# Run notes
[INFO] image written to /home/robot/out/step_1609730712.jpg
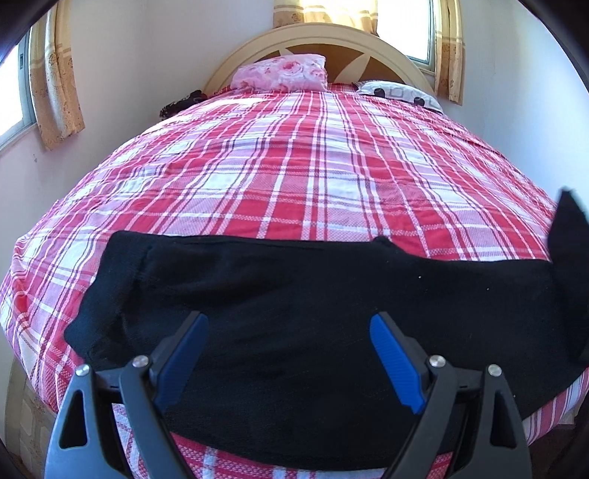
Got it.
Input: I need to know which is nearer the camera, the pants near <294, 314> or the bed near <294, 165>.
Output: The pants sits closer.
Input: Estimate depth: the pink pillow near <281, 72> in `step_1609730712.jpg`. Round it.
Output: About 101 cm.
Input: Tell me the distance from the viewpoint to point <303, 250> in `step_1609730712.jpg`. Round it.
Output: The depth is 18 cm.
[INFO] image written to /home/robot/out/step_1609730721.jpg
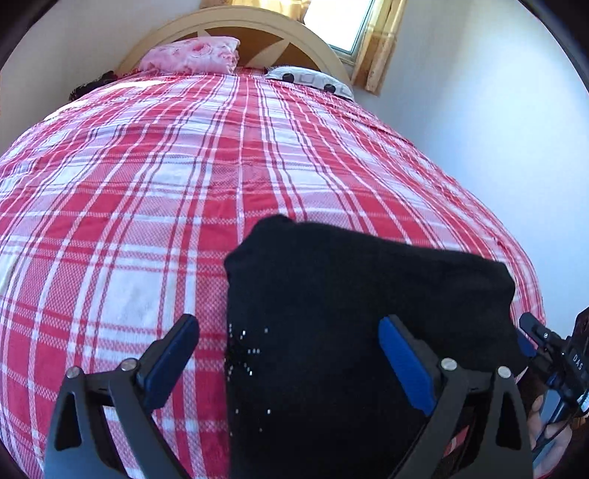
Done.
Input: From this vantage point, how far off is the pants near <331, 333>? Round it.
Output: 11 cm, roughly.
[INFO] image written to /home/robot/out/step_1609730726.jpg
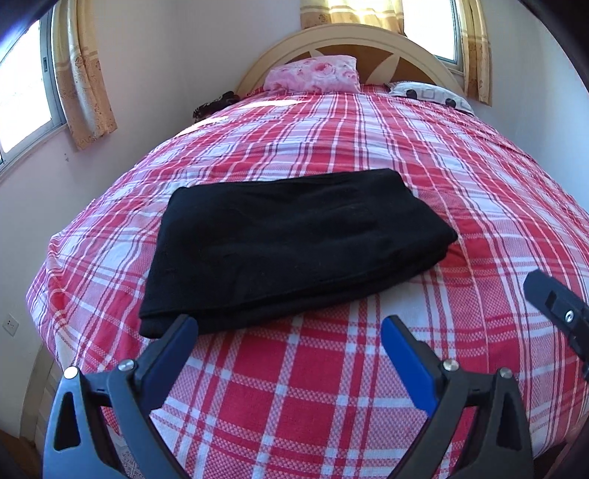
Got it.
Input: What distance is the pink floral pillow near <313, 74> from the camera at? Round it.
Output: The camera is 102 cm from the pink floral pillow near <313, 74>.
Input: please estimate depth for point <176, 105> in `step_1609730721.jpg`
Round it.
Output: About 39 cm.
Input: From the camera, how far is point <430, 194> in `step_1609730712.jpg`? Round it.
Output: 27 cm.
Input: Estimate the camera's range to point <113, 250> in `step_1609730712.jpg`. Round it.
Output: It's roughly 15 cm from the lens.
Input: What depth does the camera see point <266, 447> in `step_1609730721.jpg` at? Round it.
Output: About 7 cm.
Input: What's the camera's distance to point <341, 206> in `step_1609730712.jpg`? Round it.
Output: About 26 cm.
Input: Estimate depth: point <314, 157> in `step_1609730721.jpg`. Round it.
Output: Roughly 35 cm.
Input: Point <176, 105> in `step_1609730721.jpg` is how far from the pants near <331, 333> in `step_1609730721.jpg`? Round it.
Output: It's about 52 cm.
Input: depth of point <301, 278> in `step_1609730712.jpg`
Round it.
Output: Depth: 16 cm.
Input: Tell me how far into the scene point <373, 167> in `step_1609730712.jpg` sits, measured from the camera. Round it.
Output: Estimated at 34 cm.
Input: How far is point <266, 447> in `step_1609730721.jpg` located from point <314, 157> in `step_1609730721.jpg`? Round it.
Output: They're about 36 cm apart.
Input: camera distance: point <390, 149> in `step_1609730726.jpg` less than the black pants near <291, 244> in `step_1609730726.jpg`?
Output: No.
